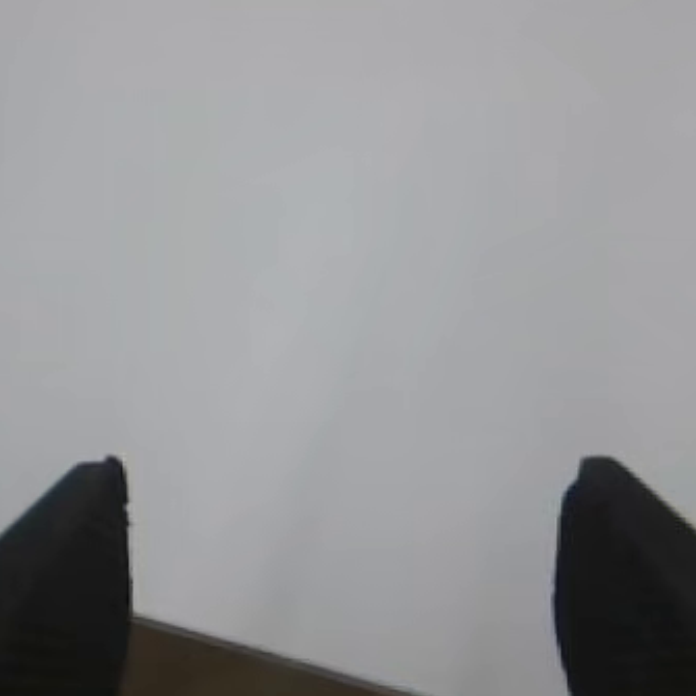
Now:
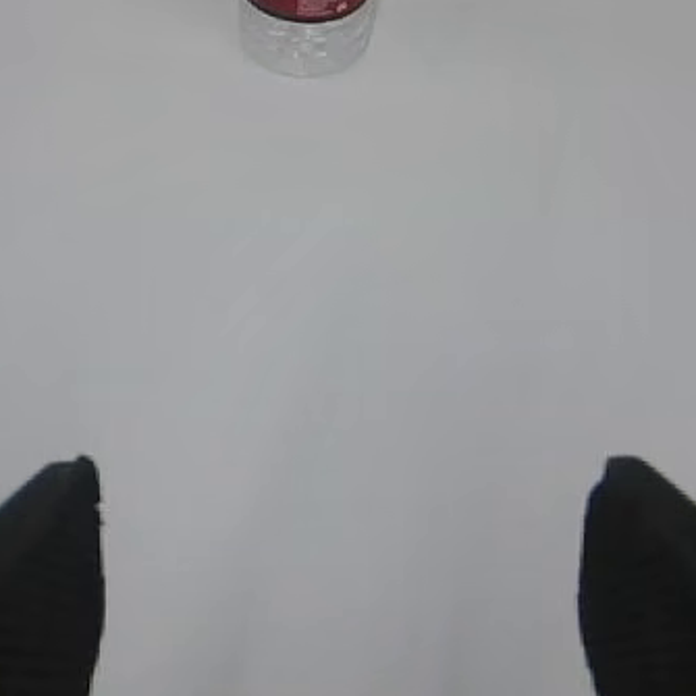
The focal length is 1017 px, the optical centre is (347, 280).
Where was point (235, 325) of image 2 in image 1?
[334, 231]
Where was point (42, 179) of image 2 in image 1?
[129, 77]
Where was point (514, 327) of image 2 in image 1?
[632, 229]
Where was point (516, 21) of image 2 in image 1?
out of view
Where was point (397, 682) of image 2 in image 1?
[509, 605]
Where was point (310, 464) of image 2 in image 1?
[415, 379]
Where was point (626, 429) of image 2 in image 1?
out of view
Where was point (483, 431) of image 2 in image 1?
[598, 343]
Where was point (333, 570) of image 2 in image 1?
[441, 489]
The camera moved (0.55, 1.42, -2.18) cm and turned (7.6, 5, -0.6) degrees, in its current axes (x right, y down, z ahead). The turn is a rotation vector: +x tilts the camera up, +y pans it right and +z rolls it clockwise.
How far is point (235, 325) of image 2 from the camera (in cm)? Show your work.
Match in image 1: (334, 231)
Lens distortion: small
With the camera's turn undone = (334, 231) rotated by (-7.6, -5, 0.6) degrees = (244, 366)
Disparity in y = 366 - 325 = 41 px
Pixels from centre = 366 - 280 = 86 px
Depth = (focal length * move down - pixels from centre * move ahead) / disparity = (1017 * 1.42 - 86 * (-2.18)) / 41 = (1444.14 - (-187.48)) / 41 = 1631.62 / 41 = 39.8 cm
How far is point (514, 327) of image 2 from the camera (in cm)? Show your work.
Match in image 1: (632, 229)
Lens distortion: small
With the camera's turn undone = (632, 229) rotated by (-7.6, -5, 0.6) degrees = (539, 366)
Disparity in y = 366 - 327 = 39 px
Pixels from centre = 366 - 280 = 86 px
Depth = (focal length * move down - pixels from centre * move ahead) / disparity = (1017 * 1.42 - 86 * (-2.18)) / 39 = (1444.14 - (-187.48)) / 39 = 1631.62 / 39 = 41.8 cm
